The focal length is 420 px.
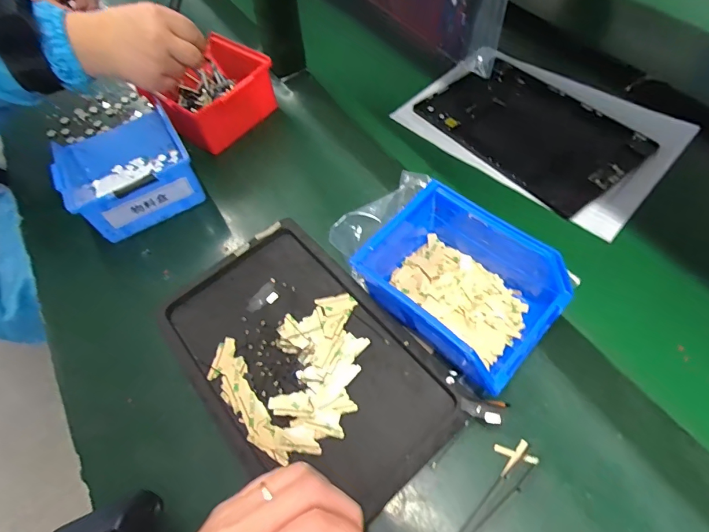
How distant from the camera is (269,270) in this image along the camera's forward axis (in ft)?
1.320

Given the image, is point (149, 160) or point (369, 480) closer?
point (369, 480)

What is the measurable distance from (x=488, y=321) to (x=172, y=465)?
28.5 cm

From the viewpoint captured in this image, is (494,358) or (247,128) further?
(247,128)

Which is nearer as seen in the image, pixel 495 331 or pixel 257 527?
pixel 257 527

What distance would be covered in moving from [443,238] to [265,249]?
175 millimetres

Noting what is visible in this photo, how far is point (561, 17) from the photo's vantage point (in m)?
1.036

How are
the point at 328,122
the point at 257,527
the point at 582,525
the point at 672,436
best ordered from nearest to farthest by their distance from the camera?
the point at 257,527, the point at 582,525, the point at 672,436, the point at 328,122

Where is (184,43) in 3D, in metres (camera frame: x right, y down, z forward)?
(-0.179, -0.235, 0.440)

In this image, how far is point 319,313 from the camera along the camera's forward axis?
0.365 m

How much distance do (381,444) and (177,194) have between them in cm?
35.2

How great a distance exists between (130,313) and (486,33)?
1.877 feet

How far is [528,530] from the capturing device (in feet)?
0.922

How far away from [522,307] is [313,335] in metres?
0.179

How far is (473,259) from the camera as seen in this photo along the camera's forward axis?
14.79 inches

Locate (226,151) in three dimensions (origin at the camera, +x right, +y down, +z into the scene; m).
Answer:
(-0.167, -0.150, 0.545)

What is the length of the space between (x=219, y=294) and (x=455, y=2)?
1.013ft

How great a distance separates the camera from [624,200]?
43.4 cm

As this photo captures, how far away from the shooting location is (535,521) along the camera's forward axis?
0.283 m

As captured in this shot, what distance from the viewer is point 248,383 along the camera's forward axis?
1.113 feet

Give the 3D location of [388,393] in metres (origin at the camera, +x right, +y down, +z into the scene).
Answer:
(0.026, 0.098, 0.323)

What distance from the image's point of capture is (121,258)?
53.4cm

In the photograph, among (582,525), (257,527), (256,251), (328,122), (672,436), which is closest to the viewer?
(257,527)
